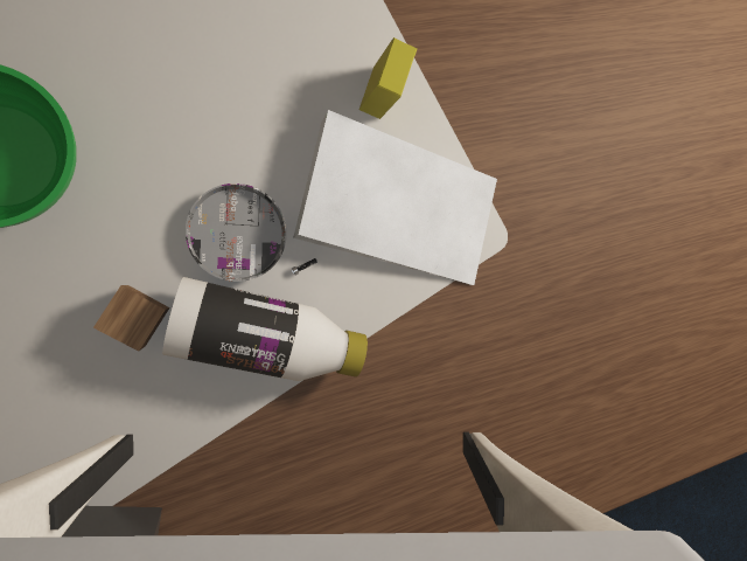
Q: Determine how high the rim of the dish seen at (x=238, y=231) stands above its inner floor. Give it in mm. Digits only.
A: 8
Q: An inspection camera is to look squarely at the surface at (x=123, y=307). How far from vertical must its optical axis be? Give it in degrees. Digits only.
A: 0
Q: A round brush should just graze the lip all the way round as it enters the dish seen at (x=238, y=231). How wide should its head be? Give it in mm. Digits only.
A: 65
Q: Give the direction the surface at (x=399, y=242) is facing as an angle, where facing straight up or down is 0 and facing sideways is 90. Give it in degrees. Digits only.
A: 11
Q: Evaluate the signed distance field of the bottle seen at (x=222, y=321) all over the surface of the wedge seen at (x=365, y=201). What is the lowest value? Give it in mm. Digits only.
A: 45
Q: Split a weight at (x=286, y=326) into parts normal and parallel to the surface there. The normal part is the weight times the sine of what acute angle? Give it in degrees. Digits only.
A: 67
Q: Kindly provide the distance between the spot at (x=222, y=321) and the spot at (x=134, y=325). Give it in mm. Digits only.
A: 56
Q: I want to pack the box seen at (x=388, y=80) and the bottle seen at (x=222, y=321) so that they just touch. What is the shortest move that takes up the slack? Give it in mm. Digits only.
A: 149
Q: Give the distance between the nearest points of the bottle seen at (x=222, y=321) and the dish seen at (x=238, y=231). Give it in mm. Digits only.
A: 7
